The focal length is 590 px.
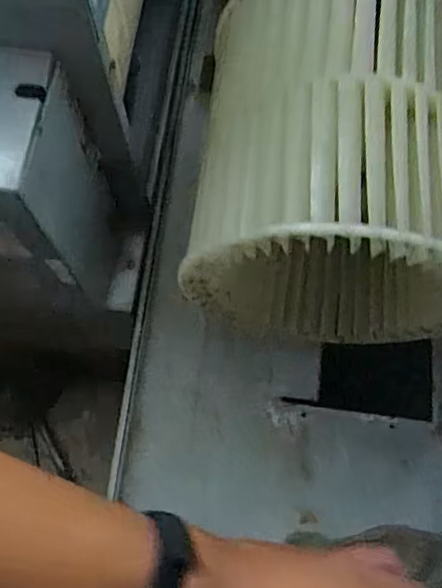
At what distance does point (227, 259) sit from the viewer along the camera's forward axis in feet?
1.192

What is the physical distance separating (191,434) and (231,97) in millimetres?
300

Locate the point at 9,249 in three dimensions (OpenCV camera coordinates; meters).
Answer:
(-0.165, -0.035, 0.457)

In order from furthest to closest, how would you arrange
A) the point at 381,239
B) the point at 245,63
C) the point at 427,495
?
the point at 427,495, the point at 245,63, the point at 381,239

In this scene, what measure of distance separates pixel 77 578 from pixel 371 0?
0.379m

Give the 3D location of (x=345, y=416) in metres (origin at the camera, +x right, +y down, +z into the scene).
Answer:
(0.113, 0.111, 0.547)

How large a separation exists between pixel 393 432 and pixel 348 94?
322mm

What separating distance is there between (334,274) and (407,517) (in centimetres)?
22.4

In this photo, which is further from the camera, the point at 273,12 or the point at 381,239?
the point at 273,12

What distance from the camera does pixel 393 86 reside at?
345 mm

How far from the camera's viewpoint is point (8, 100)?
37.6 centimetres

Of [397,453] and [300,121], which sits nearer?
[300,121]

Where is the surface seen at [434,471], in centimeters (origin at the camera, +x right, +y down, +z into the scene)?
(18.8, 15.6, 53.4)

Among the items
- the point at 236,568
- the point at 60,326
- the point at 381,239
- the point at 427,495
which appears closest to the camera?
the point at 381,239

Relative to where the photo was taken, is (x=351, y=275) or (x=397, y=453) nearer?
(x=351, y=275)

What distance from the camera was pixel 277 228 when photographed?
319 mm

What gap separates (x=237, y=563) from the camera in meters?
0.350

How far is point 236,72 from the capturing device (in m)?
0.399

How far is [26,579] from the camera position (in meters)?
0.296

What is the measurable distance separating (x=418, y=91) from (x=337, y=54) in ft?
0.176

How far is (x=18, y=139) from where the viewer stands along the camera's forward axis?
1.200 feet

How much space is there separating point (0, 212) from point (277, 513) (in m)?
0.336

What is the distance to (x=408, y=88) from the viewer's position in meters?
0.346
